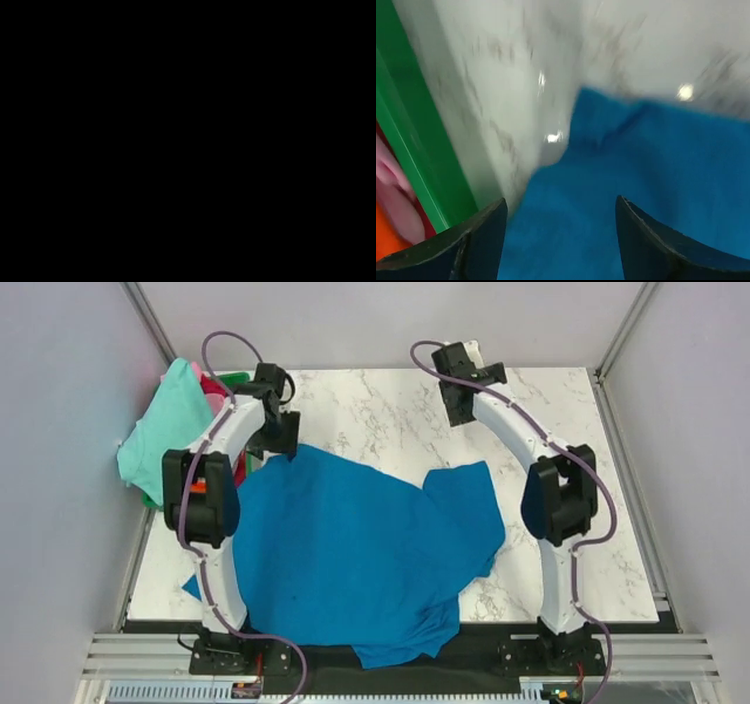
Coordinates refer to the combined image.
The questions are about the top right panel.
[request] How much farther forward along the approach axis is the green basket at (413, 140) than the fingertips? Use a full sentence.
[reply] The approach-axis offset between the TCP and the green basket at (413, 140) is 2.7 cm.
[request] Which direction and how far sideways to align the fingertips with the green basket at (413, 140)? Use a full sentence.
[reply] Measured left/right from the fingertips, the green basket at (413, 140) sits 8.1 cm to the left.
